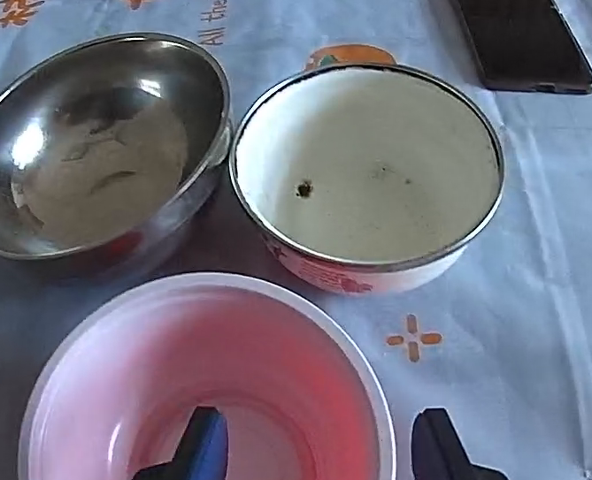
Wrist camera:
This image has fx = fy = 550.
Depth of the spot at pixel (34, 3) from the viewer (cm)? 40.1 centimeters from the camera.
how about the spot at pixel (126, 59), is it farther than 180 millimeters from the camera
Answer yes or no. Yes
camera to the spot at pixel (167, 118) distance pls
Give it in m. Looks like 0.240 meters.
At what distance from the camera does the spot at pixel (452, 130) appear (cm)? About 22.7 centimeters.
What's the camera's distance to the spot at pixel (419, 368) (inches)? I'd estimate 8.1 inches.
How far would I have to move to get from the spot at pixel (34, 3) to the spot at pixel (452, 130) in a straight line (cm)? My estimate is 37.8 centimeters.
